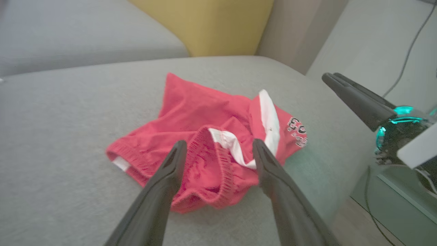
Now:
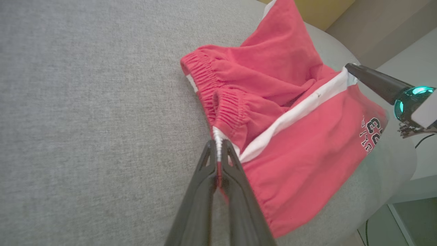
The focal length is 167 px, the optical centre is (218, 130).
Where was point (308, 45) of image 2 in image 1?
[203, 100]
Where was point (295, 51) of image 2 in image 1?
[193, 110]
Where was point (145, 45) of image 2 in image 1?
[75, 151]
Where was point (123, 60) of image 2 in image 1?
[58, 172]
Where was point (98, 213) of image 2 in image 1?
out of view
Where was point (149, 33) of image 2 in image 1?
[77, 139]
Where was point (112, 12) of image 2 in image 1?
[44, 134]
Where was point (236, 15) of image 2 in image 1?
[156, 86]
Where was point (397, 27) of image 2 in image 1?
[305, 31]
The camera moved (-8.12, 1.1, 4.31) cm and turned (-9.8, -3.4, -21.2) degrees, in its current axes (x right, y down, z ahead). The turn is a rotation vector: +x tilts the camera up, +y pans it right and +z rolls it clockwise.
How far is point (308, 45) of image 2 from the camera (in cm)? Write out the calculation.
Same point in image 1: (203, 100)
Lens distortion: small
Corrected for the turn = (203, 100) rotated by (9.8, 3.4, 21.2) degrees = (230, 68)
Shift in x = 230 - 308 = -78 px
Pixels from centre = 230 - 218 = 12 px
Depth = (focal length * move right - pixels from centre * move ahead) / shift = (167 * (-8.12) - 12 * 4.31) / (-78) = (-1356.04 - 51.72) / (-78) = -1407.76 / (-78) = 18.0 cm
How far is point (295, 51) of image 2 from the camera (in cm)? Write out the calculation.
Same point in image 1: (193, 110)
Lens distortion: small
Corrected for the turn = (193, 110) rotated by (9.8, 3.4, 21.2) degrees = (217, 75)
Shift in x = 217 - 295 = -78 px
Pixels from centre = 217 - 218 = -1 px
Depth = (focal length * move right - pixels from centre * move ahead) / shift = (167 * (-8.12) - (-1) * 4.31) / (-78) = (-1356.04 - (-4.31)) / (-78) = -1351.73 / (-78) = 17.3 cm
